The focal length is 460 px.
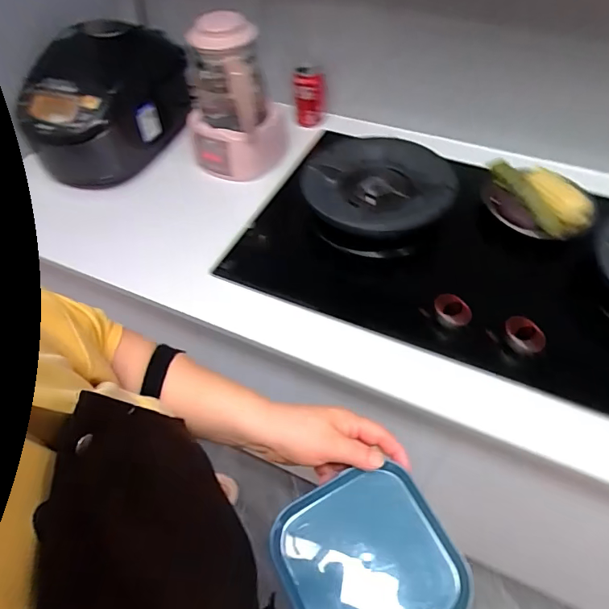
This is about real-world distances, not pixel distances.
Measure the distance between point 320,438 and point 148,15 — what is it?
3.764 ft

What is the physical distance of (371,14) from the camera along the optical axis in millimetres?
985

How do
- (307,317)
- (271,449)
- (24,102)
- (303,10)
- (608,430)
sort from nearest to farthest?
(271,449) → (608,430) → (307,317) → (24,102) → (303,10)

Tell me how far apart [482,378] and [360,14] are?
32.33 inches

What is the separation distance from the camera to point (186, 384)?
0.44 m

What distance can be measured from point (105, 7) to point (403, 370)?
1.08 metres

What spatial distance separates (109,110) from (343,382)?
0.70 meters

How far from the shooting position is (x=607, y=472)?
21.33 inches

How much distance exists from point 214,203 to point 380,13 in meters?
0.56

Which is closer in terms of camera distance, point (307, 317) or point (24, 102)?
point (307, 317)

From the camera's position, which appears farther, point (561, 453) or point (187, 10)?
point (187, 10)

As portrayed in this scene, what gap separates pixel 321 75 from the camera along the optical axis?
3.054 feet

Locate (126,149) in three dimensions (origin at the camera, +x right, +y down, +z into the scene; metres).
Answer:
(-0.351, -0.306, 0.912)

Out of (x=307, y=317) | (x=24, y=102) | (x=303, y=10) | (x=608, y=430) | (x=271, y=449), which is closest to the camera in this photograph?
(x=271, y=449)

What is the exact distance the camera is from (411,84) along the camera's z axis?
1.12 metres

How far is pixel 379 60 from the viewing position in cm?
108.4

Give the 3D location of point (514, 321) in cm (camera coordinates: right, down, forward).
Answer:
(28.6, 2.2, 62.9)

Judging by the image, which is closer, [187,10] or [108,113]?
[108,113]

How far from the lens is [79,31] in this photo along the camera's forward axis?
0.89m

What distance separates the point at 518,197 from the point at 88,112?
761mm

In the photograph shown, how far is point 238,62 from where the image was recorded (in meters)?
0.76

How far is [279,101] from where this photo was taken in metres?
0.98

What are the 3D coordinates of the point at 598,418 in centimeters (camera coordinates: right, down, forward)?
(36.3, 14.1, 57.0)
